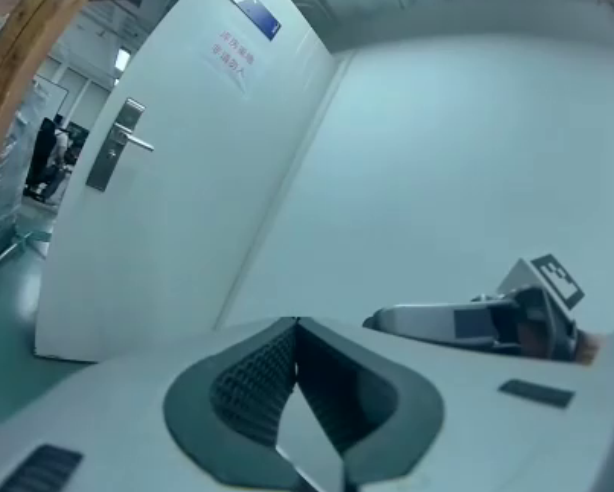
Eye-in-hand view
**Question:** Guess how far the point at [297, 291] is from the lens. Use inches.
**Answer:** 41.9

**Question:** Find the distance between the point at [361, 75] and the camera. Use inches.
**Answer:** 42.0

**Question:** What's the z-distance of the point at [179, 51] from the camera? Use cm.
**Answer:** 58.6

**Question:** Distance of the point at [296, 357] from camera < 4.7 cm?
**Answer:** Nope.

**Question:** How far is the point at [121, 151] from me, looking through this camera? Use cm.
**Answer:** 61.9

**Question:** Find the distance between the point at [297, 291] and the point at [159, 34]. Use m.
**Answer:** 1.200

